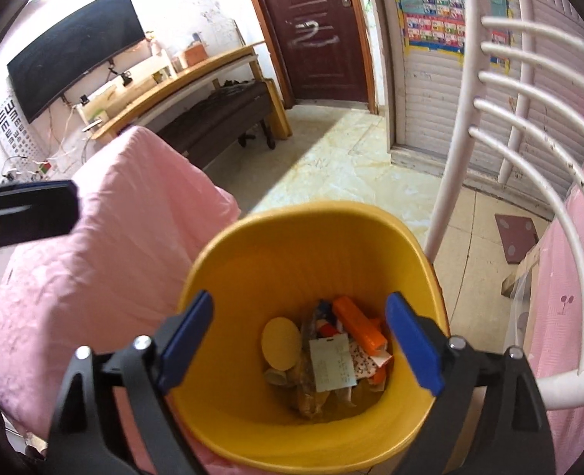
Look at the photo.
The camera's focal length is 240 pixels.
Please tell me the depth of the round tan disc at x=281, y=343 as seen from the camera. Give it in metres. roughly 0.307 metres
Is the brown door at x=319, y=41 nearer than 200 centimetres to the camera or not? yes
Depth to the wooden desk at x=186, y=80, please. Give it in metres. roughly 0.873 metres
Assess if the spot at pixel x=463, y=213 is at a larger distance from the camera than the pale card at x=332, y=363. yes
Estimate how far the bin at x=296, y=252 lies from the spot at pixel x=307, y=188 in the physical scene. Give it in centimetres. roughly 97.0 centimetres
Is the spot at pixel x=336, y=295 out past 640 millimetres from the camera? no
